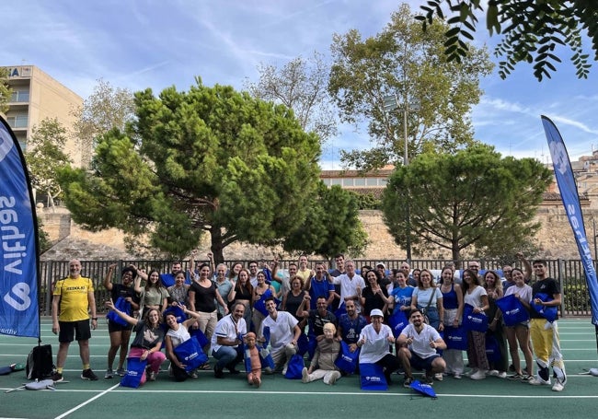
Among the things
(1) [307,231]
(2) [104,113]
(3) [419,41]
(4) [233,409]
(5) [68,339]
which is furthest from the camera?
(2) [104,113]

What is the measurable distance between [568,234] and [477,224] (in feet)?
48.2

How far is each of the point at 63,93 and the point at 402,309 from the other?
52105mm

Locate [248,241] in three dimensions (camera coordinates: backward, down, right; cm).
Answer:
(-1755, 114, -178)

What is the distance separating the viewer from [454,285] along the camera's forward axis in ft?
24.7

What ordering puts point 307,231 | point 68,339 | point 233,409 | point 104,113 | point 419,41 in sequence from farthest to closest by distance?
point 104,113 > point 419,41 > point 307,231 > point 68,339 > point 233,409

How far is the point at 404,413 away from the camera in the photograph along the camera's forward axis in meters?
5.70

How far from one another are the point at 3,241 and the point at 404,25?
24.7 metres

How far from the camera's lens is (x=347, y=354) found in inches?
294

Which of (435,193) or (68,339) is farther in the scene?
(435,193)

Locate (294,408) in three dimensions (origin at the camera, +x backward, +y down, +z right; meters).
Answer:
(-5.91, 2.37, -0.05)

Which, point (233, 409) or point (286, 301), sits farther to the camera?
point (286, 301)

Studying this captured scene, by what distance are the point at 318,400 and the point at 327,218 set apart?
1278 centimetres

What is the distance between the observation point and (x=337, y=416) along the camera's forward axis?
5578 millimetres

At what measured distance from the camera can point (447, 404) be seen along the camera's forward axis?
5988 mm

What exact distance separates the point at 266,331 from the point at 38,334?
323cm

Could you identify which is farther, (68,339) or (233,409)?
(68,339)

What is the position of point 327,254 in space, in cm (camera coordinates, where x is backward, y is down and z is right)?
(-1972, 180, 115)

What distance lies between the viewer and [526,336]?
7145 mm

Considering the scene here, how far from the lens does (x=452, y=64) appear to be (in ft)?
86.4

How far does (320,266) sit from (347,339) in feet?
4.52

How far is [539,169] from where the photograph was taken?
18250 millimetres

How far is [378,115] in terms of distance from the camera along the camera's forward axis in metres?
28.3
